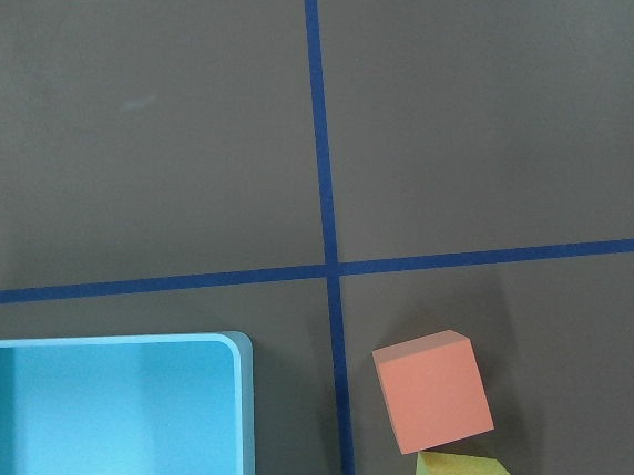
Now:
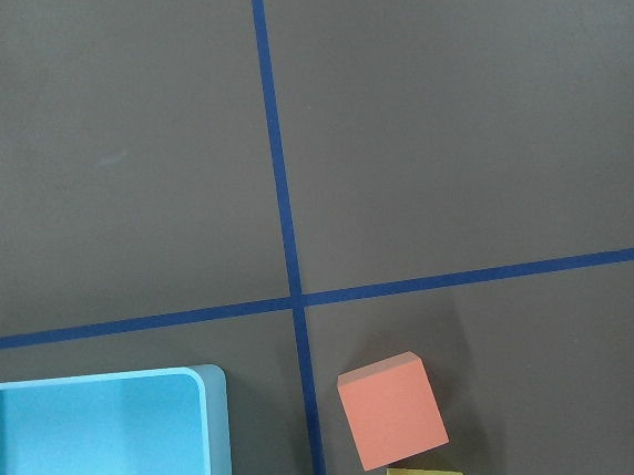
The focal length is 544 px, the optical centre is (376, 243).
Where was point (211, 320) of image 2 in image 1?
[238, 284]
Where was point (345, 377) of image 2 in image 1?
[381, 353]
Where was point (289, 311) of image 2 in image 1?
[323, 280]
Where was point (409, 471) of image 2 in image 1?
[442, 455]
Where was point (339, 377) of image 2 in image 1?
[374, 352]
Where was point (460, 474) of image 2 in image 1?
[496, 461]
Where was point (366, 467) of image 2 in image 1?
[403, 451]
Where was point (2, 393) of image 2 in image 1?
[12, 351]
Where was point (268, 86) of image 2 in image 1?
[312, 35]
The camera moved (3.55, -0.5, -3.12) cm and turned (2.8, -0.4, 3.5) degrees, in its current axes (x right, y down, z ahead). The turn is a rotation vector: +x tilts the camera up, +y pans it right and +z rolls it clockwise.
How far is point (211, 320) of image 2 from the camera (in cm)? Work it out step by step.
Same point in image 1: (238, 284)
Lens distortion: small
Corrected for the turn = (238, 284) rotated by (-2.8, 0.4, -3.5) degrees = (245, 319)
Shift in x = 245 - 211 = 34 px
Pixels from centre = 245 - 376 = -131 px
Depth = (focal length * move right - pixels from centre * move ahead) / shift = (544 * 3.55 - (-131) * (-3.12)) / 34 = (1931.2 - 408.72) / 34 = 1522.48 / 34 = 44.8 cm
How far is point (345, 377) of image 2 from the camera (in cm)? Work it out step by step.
Same point in image 1: (381, 353)
Lens distortion: small
Corrected for the turn = (381, 353) rotated by (-2.8, 0.4, -3.5) degrees = (392, 380)
Shift in x = 392 - 345 = 47 px
Pixels from centre = 392 - 376 = 16 px
Depth = (focal length * move right - pixels from centre * move ahead) / shift = (544 * 3.55 - 16 * (-3.12)) / 47 = (1931.2 - (-49.92)) / 47 = 1981.12 / 47 = 42.2 cm
